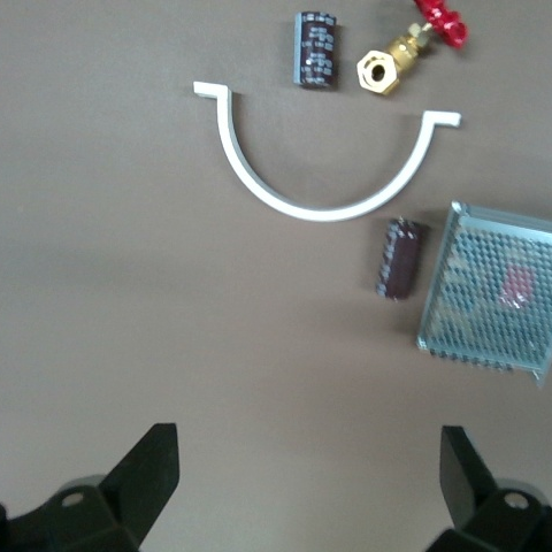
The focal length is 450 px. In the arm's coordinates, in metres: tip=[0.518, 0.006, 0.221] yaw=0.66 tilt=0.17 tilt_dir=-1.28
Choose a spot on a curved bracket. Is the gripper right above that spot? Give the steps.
Curved bracket: at (220, 92)
Spot straight below the gripper: (341, 287)
Offset right in the picture ≈ -0.086 m
Offset up in the picture ≈ 0.157 m
Picture right, in the arm's axes = (cos(yaw), sin(yaw)) = (cos(0.66), sin(0.66)) = (0.790, 0.613)
Picture up, in the arm's axes = (-sin(yaw), cos(yaw)) = (-0.613, 0.790)
Move = offset right × picture right + offset up × picture up = -0.086 × (0.790, 0.613) + 0.157 × (-0.613, 0.790) = (-0.164, 0.071) m
Target = tip + move = (0.518, 0.006) + (-0.164, 0.071) = (0.354, 0.077) m
Distance to move = √((-0.164)² + 0.071²) = 0.179 m
Lined up (within 0.02 m)? 0.179 ≥ 0.02, so no
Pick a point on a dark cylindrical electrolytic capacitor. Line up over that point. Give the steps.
Dark cylindrical electrolytic capacitor: at (406, 235)
Spot straight below the gripper: (341, 287)
Offset right in the picture ≈ 0.053 m
Offset up in the picture ≈ 0.049 m
Picture right, in the arm's axes = (cos(yaw), sin(yaw)) = (cos(0.66), sin(0.66)) = (0.790, 0.613)
Picture up, in the arm's axes = (-sin(yaw), cos(yaw)) = (-0.613, 0.790)
Move = offset right × picture right + offset up × picture up = 0.053 × (0.790, 0.613) + 0.049 × (-0.613, 0.790) = (0.012, 0.071) m
Target = tip + move = (0.518, 0.006) + (0.012, 0.071) = (0.530, 0.077) m
Distance to move = √(0.012² + 0.071²) = 0.072 m
Lined up to begin with (within 0.02 m)? 0.072 ≥ 0.02, so no
